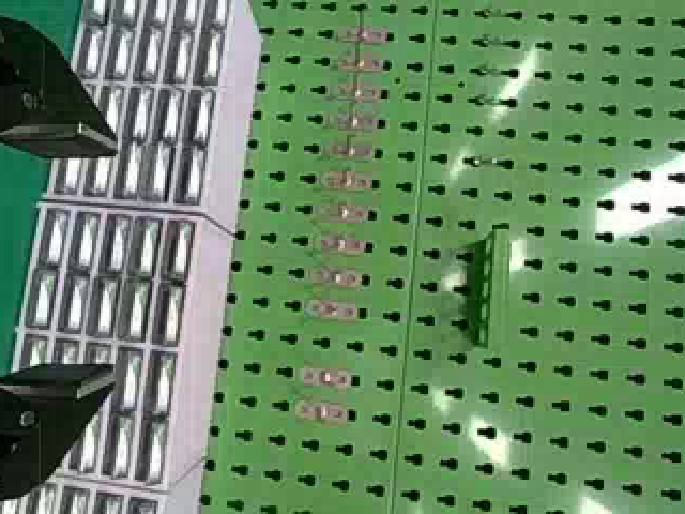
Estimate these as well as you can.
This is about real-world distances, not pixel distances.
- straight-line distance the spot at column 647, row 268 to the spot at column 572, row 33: 37.8 centimetres.
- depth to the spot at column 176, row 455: 54.4 centimetres.
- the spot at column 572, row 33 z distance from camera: 73.9 centimetres.
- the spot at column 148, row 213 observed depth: 55.8 centimetres.
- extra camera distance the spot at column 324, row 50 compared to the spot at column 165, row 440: 22.6 centimetres.
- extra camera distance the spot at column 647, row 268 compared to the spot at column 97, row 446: 16.4 centimetres.
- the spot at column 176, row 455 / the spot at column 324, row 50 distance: 63.4 centimetres.
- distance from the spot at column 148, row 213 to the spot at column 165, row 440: 27.2 centimetres.
